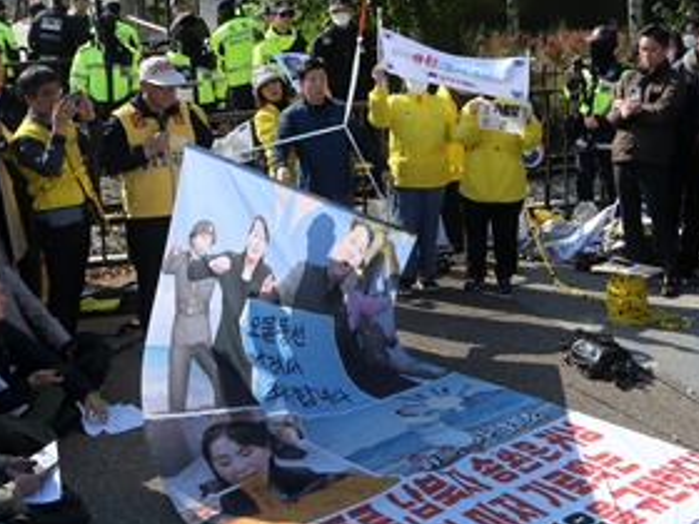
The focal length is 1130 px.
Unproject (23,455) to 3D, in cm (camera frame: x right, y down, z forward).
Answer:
(-160, 95, 562)

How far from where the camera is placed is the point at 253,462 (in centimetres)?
536

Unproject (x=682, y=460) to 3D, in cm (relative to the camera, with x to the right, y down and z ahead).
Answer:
(163, 97, 545)

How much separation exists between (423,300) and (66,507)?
13.6 ft

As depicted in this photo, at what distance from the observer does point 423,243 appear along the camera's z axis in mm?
8697

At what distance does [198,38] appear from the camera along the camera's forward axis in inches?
589

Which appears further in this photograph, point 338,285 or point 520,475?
point 338,285

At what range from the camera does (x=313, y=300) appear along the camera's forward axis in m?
6.19

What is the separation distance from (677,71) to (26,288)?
4893 millimetres

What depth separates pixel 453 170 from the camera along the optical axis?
8.67m

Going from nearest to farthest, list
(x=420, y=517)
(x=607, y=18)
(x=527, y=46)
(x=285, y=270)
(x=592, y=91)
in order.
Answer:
(x=420, y=517) → (x=285, y=270) → (x=592, y=91) → (x=527, y=46) → (x=607, y=18)

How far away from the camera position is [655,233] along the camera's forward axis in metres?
8.46

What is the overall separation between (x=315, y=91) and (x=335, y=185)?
2.25ft

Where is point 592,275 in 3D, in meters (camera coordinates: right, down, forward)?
(1.96, 0.11, 9.04)

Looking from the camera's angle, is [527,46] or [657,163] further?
[527,46]

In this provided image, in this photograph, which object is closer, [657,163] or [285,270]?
[285,270]

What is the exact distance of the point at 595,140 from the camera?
32.9ft

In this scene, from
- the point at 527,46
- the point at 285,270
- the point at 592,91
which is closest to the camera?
the point at 285,270

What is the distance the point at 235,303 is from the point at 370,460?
3.48ft

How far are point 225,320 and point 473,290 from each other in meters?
3.31

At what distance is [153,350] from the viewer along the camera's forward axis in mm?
5505

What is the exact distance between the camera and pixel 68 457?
586cm

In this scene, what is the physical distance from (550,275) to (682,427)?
3.25 metres
